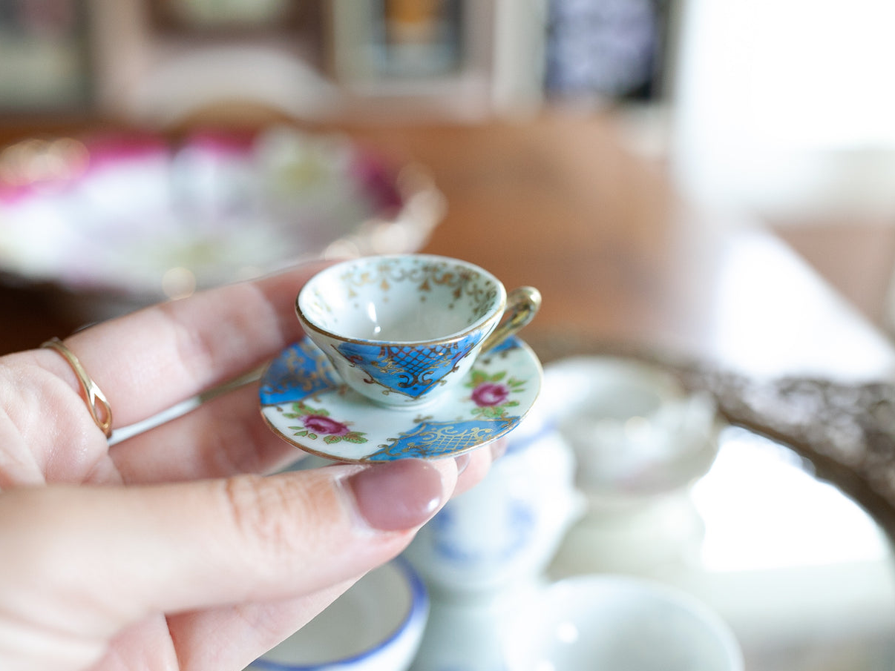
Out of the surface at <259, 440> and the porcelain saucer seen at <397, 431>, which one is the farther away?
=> surface at <259, 440>
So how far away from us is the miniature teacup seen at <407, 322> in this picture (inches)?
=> 8.8
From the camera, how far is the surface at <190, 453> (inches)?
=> 9.0
